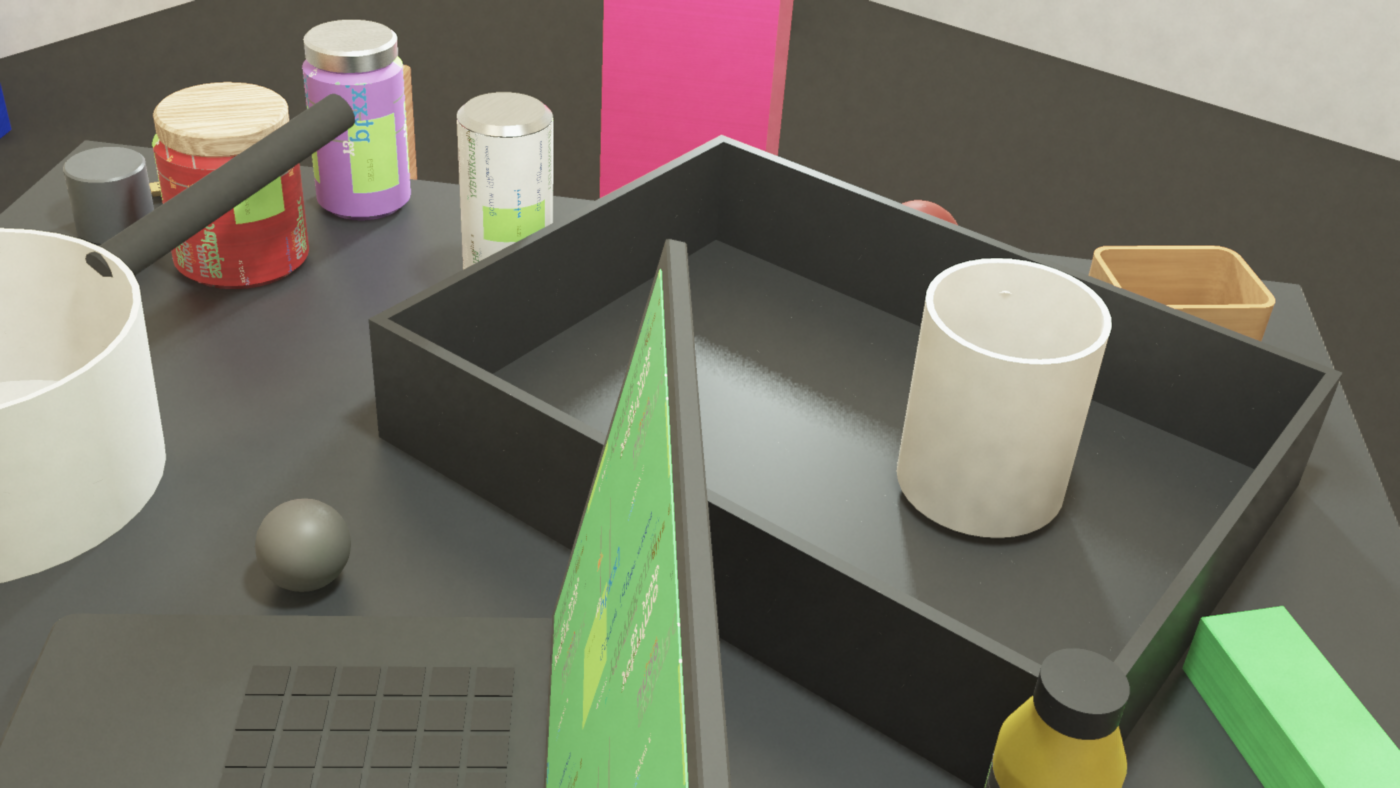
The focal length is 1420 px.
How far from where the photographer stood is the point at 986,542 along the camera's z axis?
71.7 cm

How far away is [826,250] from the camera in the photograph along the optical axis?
898 millimetres

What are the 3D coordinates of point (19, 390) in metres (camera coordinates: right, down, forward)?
(-0.368, -0.002, 0.769)

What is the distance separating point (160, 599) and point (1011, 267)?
17.23 inches

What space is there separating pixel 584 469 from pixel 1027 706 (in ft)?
0.810

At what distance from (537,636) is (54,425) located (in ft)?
0.767

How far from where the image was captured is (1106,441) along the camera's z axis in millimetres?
793

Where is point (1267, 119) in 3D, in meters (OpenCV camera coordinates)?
(1.353, -0.655, 3.387)

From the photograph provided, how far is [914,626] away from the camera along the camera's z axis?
57.3 centimetres

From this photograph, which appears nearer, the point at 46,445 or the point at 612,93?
the point at 46,445

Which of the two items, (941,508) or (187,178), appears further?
(187,178)

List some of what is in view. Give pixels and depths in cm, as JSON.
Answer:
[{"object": "jar", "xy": [257, 224], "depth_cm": 84.7}, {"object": "cylinder", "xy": [107, 191], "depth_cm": 88.3}]

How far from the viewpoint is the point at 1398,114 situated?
320.6cm

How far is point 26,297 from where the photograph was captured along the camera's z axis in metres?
0.749

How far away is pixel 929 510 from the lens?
2.352ft

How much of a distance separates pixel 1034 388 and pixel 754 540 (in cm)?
15.2

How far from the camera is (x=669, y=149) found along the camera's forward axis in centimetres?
202.1

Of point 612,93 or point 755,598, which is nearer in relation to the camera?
point 755,598
